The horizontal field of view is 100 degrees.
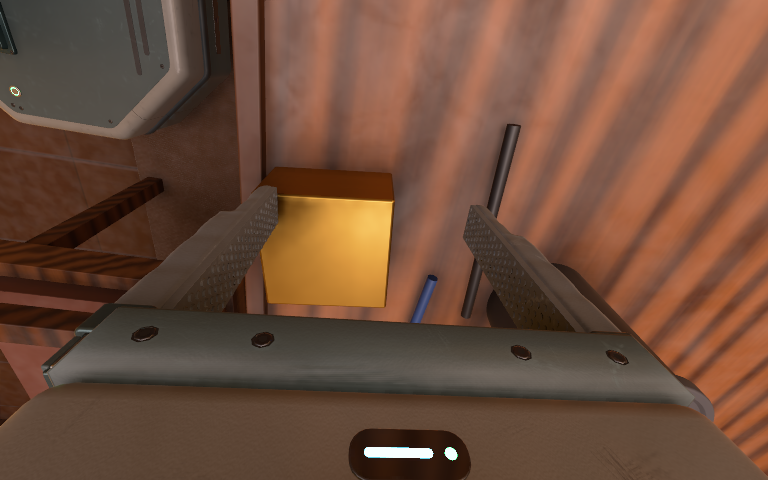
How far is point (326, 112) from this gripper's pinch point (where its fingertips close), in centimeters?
8.3

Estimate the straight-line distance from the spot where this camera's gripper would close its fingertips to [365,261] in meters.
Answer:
0.037

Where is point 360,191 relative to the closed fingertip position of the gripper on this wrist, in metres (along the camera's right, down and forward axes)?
(-0.009, -0.015, 0.003)

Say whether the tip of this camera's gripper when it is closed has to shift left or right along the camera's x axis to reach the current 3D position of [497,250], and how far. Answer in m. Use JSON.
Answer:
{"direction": "right", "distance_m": 0.063}

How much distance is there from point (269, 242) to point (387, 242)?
0.079 metres

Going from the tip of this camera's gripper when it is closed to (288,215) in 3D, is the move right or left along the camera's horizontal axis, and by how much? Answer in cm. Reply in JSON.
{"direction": "left", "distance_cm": 5.5}

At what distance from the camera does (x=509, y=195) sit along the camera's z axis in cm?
26.0

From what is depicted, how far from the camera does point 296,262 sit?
0.736ft

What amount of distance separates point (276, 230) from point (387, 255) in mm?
76

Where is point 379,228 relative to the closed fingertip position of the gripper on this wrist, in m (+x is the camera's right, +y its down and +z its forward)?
(0.003, 0.010, 0.004)

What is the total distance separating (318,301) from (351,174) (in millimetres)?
98

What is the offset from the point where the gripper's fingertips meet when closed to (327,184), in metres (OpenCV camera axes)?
(-0.032, -0.020, 0.011)

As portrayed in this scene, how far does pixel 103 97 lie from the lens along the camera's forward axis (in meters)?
0.689

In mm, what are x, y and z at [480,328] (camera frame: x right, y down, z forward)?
(24, 22, 81)

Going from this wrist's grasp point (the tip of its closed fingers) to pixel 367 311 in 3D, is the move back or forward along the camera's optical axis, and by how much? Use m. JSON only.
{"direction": "forward", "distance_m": 0.113}

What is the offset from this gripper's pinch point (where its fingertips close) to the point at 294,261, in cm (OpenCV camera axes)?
(-5.6, 3.2, 1.6)

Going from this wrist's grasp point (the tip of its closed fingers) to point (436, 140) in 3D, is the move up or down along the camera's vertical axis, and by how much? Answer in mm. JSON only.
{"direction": "up", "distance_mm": 56}

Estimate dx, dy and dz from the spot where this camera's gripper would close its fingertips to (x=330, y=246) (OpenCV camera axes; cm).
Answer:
(-3.0, 2.1, 1.1)

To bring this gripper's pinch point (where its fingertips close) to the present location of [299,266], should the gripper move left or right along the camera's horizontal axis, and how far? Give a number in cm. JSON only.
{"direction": "left", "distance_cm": 5.3}

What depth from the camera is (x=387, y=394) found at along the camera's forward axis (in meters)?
0.062
